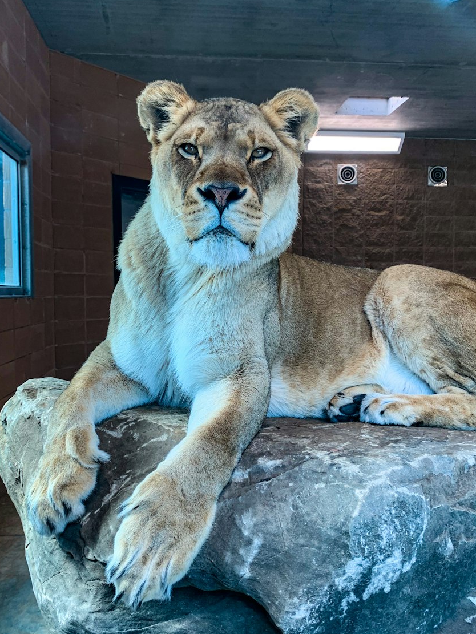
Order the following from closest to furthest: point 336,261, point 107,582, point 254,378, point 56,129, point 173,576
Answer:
point 173,576 → point 107,582 → point 254,378 → point 56,129 → point 336,261

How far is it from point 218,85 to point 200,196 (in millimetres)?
5172

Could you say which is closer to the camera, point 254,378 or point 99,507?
point 99,507

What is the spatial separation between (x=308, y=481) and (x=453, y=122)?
7.74 meters

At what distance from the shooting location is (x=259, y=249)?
2.16 m

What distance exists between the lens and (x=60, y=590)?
1.79 metres

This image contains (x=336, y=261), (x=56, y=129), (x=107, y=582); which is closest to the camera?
(x=107, y=582)

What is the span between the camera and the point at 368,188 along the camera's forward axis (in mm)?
8577

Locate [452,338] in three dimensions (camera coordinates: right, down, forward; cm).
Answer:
(97, 10, 253)

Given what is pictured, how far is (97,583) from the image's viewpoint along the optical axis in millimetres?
1680

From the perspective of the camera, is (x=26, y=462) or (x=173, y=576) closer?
(x=173, y=576)

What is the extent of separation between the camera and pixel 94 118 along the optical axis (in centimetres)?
622

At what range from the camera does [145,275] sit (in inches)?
88.6

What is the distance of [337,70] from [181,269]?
189 inches

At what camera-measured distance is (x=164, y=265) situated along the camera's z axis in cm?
223

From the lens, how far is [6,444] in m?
2.45

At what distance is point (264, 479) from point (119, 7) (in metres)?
4.45

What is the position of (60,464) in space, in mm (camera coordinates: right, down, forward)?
(-538, 447, 1693)

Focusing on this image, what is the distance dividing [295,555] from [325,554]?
0.08m

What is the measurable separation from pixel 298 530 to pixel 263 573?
0.48 feet

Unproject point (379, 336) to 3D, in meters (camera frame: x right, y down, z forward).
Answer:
(0.70, 0.10, 2.80)

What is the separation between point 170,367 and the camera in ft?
7.31

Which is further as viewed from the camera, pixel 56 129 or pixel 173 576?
pixel 56 129
